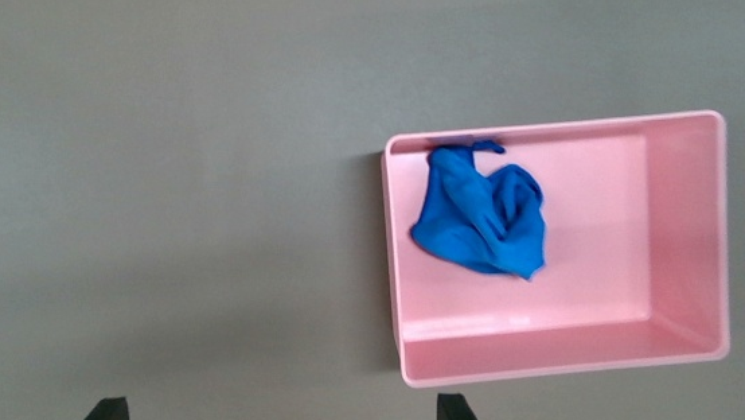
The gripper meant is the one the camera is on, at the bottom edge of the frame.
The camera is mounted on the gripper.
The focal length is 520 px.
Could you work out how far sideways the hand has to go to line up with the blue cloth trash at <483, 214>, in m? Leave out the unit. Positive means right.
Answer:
0.181
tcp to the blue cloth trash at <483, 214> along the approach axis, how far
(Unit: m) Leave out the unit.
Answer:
0.364
